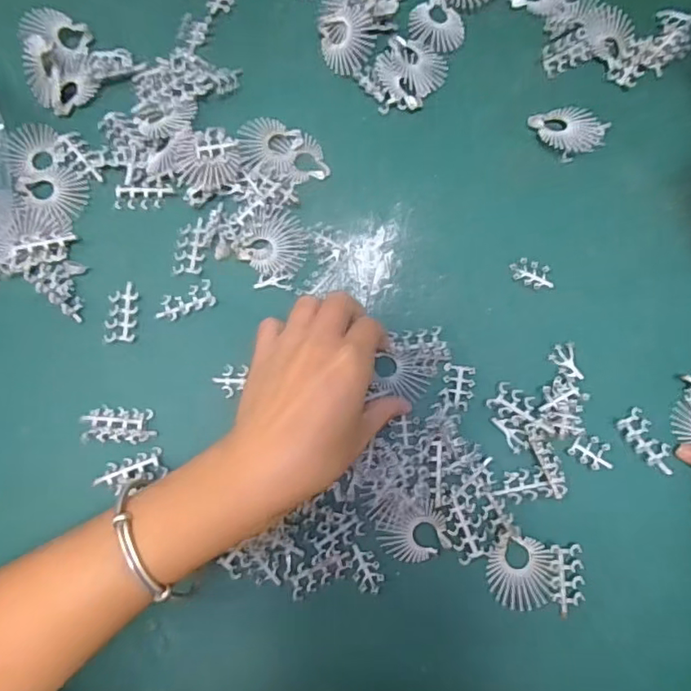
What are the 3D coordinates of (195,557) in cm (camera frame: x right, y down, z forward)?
(-6.9, 9.8, 25.3)

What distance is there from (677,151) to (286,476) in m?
0.351

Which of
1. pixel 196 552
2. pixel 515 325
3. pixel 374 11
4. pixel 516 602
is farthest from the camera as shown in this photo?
pixel 374 11

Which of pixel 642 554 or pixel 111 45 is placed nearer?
pixel 642 554

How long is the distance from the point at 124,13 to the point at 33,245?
0.191 metres

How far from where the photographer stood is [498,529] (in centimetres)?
32.3

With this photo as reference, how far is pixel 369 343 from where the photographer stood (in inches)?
11.65

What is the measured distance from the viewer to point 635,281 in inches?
14.73

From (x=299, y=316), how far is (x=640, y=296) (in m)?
0.224

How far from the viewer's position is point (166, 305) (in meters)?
0.363

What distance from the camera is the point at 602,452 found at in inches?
13.34

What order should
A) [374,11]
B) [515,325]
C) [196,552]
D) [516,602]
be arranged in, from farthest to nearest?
[374,11], [515,325], [516,602], [196,552]

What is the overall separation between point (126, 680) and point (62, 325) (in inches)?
8.46

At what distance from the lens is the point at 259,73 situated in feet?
1.354

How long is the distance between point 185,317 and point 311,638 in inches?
8.23

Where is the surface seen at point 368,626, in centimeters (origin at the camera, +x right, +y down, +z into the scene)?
(1.3, 16.2, 31.2)

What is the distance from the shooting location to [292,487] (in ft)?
0.868

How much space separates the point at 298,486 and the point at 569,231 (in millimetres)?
251

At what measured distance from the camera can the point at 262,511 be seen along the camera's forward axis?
0.262 metres

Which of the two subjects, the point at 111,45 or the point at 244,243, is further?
the point at 111,45

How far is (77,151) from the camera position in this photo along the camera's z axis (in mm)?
392

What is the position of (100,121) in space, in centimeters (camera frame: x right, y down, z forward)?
(-16.6, -15.1, 39.9)

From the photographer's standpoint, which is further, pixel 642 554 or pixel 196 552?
pixel 642 554
